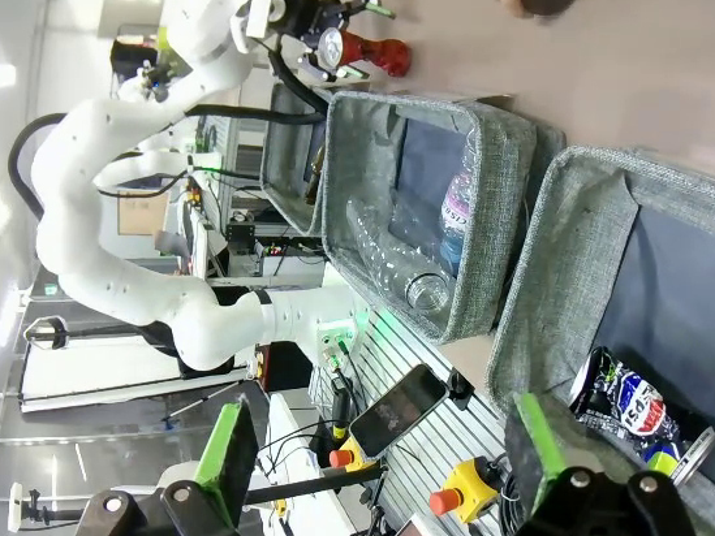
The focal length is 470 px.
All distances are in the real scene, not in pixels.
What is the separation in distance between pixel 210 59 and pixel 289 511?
1125 mm

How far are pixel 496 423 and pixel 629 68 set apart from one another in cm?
52.9

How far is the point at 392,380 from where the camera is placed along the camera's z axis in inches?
36.28

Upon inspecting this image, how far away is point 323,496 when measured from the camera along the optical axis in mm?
974

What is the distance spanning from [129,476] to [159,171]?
2.233 m

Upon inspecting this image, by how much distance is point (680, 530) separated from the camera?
6.8cm

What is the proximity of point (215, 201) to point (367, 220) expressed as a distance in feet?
6.240

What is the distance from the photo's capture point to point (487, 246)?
1.301 ft

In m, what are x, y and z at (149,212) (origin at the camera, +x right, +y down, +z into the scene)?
(-1.324, -0.359, 2.800)

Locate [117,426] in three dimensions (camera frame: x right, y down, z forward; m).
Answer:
(-1.868, 1.208, 3.205)

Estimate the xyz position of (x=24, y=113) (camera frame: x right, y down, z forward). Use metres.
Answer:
(-3.343, -1.578, 3.743)

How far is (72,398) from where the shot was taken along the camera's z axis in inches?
120.76

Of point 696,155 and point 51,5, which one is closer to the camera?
point 696,155

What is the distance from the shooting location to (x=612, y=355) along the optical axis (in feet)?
1.045

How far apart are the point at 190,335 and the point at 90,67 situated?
5019mm

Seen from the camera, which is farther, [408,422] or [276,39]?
[408,422]

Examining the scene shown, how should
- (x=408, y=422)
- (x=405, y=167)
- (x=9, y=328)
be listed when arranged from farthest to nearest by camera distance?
(x=9, y=328) > (x=408, y=422) > (x=405, y=167)

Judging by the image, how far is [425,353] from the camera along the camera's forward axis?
0.832 m

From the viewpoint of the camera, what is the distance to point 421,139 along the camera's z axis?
1.914ft

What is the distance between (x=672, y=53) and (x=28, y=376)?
418.1 centimetres

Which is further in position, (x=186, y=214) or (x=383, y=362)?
(x=186, y=214)

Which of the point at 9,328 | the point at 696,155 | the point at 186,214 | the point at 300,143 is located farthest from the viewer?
the point at 9,328

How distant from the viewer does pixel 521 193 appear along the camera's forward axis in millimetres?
390
